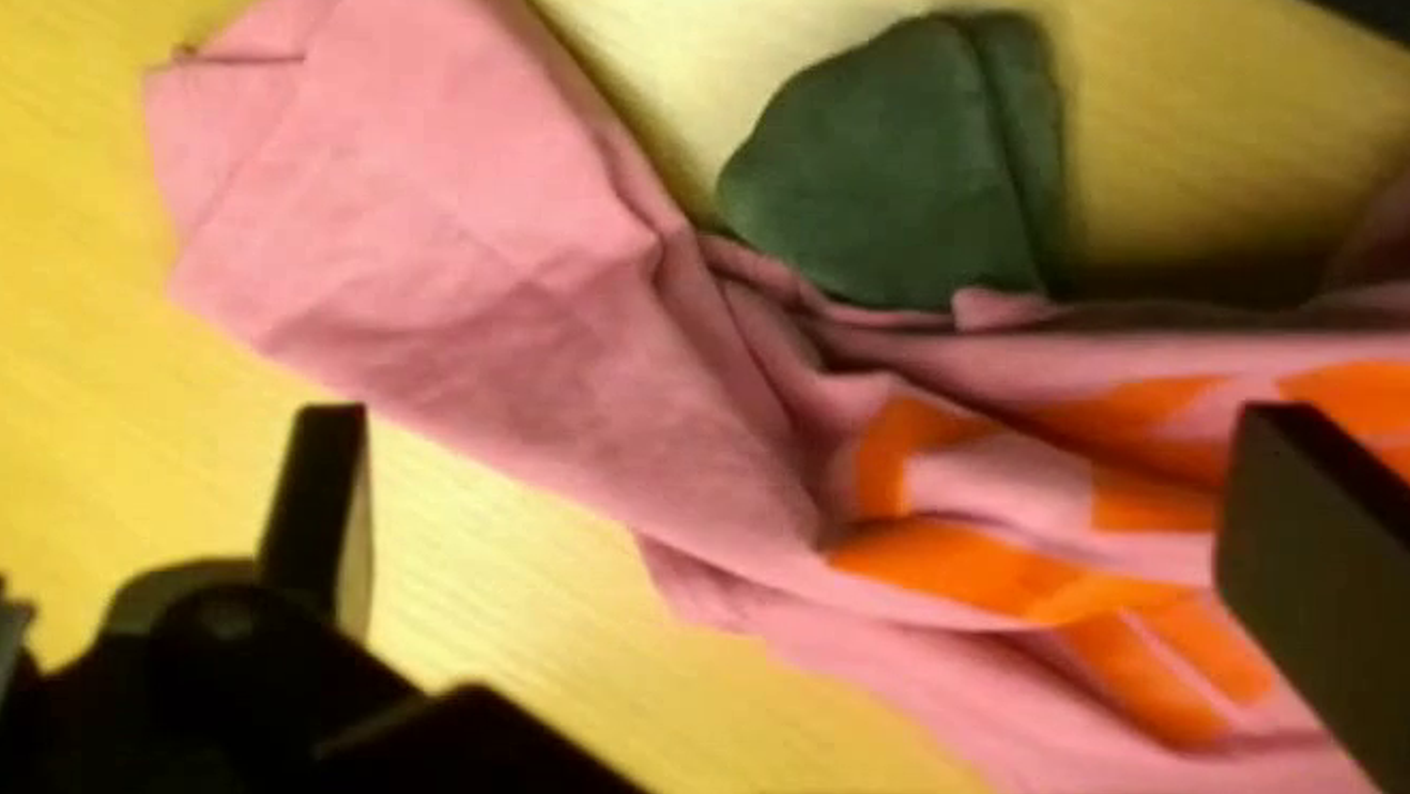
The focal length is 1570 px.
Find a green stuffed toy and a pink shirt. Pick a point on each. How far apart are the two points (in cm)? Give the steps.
Green stuffed toy: pixel (889, 172), depth: about 36.1 cm
Pink shirt: pixel (486, 234), depth: about 40.3 cm
Difference across the image: about 9.4 cm
Depth difference = 40.3 - 36.1 = 4.2 cm
Straight-line distance = sqrt(difference across the image^2 + depth difference^2) = sqrt(9.4^2 + 4.2^2) = 10.3 cm
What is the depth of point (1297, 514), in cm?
14.7
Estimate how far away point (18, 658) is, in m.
0.110
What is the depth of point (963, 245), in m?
0.358
